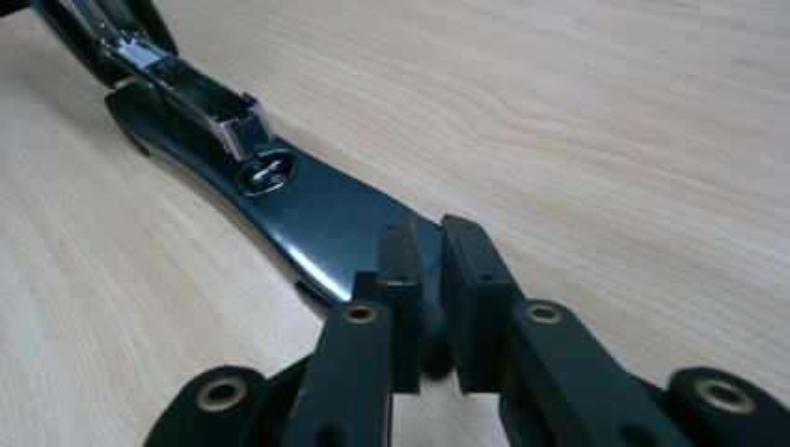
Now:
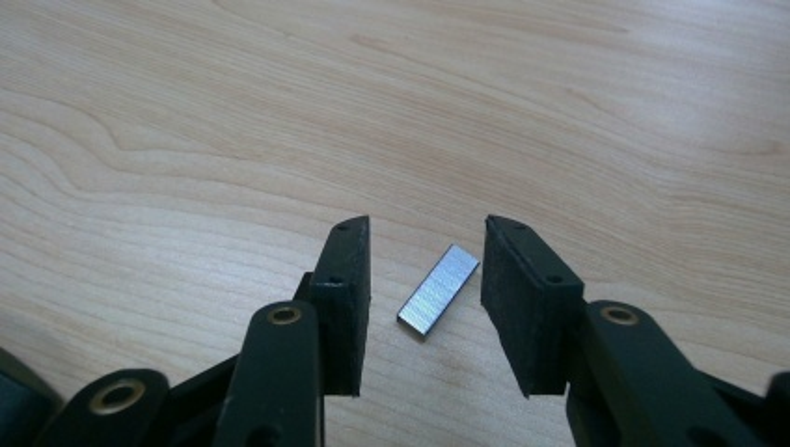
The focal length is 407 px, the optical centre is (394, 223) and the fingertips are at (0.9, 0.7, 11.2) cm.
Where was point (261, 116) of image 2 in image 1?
[651, 110]
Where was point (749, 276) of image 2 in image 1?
out of view
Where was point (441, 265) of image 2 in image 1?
out of view
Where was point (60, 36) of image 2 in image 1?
[450, 33]
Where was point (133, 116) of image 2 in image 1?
[522, 93]
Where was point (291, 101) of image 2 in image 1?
[681, 103]
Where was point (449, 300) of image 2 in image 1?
out of view
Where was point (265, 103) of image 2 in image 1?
[652, 101]
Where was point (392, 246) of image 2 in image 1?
out of view
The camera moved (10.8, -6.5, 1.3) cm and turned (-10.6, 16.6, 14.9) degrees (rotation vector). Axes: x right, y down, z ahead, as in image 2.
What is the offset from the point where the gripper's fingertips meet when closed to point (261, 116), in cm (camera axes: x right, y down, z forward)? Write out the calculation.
In image 1: (651, 110)
Lens distortion: small
With the camera's turn undone = (651, 110) rotated by (10.6, -16.6, -14.9) degrees = (479, -4)
Shift in x = 479 - 261 = 218 px
Pixels from centre = 479 - 394 = 85 px
Depth = (focal length * move right - pixels from centre * move ahead) / shift = (407 * 10.8 - 85 * 1.3) / 218 = (4395.6 - 110.5) / 218 = 4285.1 / 218 = 19.7 cm
Right of the camera = (x - centre x) * depth / focal length = (261 - 394) * 19.7 / 407 = -6.4 cm
Down from the camera = (y - centre y) * depth / focal length = (116 - 223) * 19.7 / 407 = -5.2 cm
Offset = (right, down, depth) - fingertips = (-6.4, -5.2, 19.7) - (0.9, 0.7, 11.2) = (-7.3, -5.9, 8.5) cm
Between the fingers? no
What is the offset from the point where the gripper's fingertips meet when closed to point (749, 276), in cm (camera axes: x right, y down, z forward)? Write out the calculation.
In image 1: out of view, so can't triangulate
Depth: about 15.9 cm
Right of the camera: about 14.1 cm
Down from the camera: about 2.1 cm
Offset = (right, down, depth) - fingertips = (14.1, 2.1, 15.9) - (0.9, 0.7, 11.2) = (13.2, 1.4, 4.7) cm
Between the fingers? no
